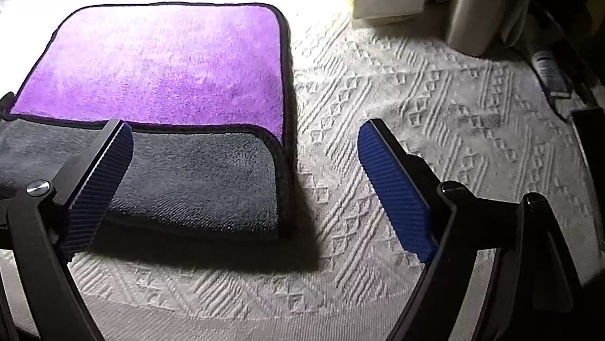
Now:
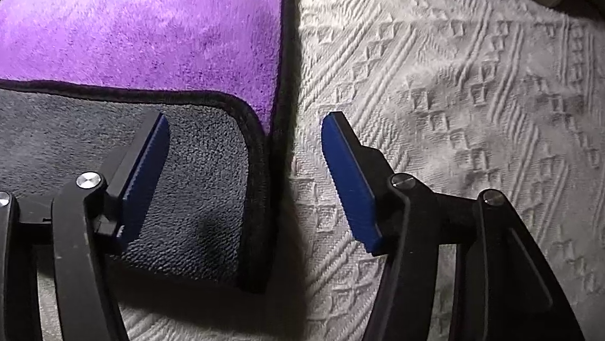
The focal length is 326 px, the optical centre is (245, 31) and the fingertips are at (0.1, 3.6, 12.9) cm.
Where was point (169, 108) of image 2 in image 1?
[216, 136]
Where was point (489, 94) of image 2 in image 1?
[422, 118]
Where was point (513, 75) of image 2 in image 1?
[440, 105]
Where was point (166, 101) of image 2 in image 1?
[213, 132]
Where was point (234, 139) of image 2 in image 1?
[262, 151]
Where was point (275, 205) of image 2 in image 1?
[291, 191]
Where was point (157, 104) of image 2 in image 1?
[207, 134]
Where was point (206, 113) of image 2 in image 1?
[241, 137]
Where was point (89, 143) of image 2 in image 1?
[160, 161]
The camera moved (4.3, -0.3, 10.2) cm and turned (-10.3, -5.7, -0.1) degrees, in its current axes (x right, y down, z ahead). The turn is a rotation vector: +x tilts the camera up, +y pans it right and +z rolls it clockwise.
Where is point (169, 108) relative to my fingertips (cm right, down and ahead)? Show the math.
Match in image 1: (216, 136)
Lens distortion: small
Without the rotation = (216, 136) rotated by (10.3, 5.7, 0.1) degrees = (249, 74)
Parallax in x = 249 - 169 = 80 px
Pixels from centre = 249 - 245 = 4 px
Depth = (focal length * move right - pixels from centre * move ahead) / parallax = (326 * 4.3 - 4 * 10.2) / 80 = (1401.8 - 40.8) / 80 = 1361 / 80 = 17.0 cm
Right of the camera ≈ -4.1 cm
Down from the camera ≈ 4.2 cm
From the fingertips = (right, down, depth) - fingertips = (-4.1, 4.2, 17.0) - (0.1, 3.6, 12.9) = (-4.2, 0.6, 4.1) cm
Would closing now pinch that exact spot? no
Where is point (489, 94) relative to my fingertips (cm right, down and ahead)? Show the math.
Match in image 1: (422, 118)
Lens distortion: too large to triangulate
Depth by eye ≈ 15.5 cm
Right of the camera ≈ 14.9 cm
Down from the camera ≈ 3.9 cm
From the fingertips = (right, down, depth) - fingertips = (14.9, 3.9, 15.5) - (0.1, 3.6, 12.9) = (14.8, 0.3, 2.6) cm
Would closing now pinch that exact spot? no
